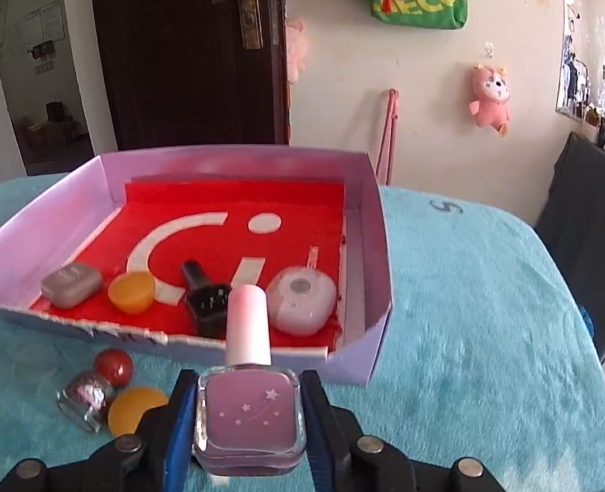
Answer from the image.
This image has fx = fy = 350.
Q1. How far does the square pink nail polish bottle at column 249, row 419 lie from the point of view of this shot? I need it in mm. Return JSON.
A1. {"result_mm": 93}

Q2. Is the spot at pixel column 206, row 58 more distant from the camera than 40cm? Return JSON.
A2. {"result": true}

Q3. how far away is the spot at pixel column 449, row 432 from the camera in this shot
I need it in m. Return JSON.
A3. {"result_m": 0.163}

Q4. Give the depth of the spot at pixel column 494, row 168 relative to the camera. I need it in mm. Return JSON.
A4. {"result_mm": 1178}

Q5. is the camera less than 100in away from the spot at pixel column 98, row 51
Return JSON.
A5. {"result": true}

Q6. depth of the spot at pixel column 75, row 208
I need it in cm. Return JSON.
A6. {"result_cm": 31.6}

